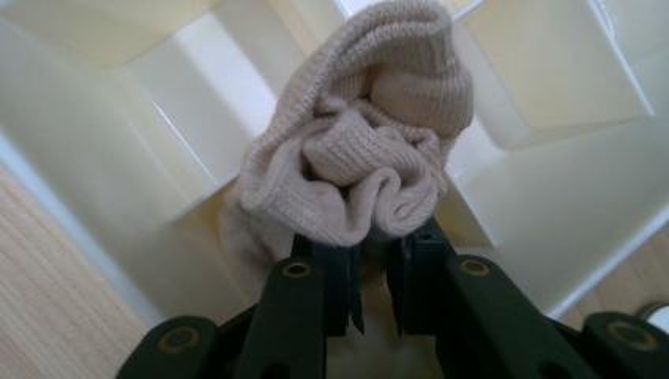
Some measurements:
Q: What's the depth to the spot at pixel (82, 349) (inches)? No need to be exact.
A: From the lens, the spot at pixel (82, 349) is about 5 in away.
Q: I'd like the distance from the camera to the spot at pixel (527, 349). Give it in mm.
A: From where the picture was taken, the spot at pixel (527, 349) is about 48 mm away.
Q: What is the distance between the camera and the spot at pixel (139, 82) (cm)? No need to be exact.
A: Relative to the camera, the spot at pixel (139, 82) sits at a depth of 12 cm.
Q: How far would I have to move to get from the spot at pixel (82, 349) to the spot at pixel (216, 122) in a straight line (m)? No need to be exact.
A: Straight-line distance, the spot at pixel (82, 349) to the spot at pixel (216, 122): 0.10 m.
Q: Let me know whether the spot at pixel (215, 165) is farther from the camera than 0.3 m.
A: nope
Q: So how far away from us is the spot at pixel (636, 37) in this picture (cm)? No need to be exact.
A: In camera coordinates, the spot at pixel (636, 37) has a depth of 14 cm.
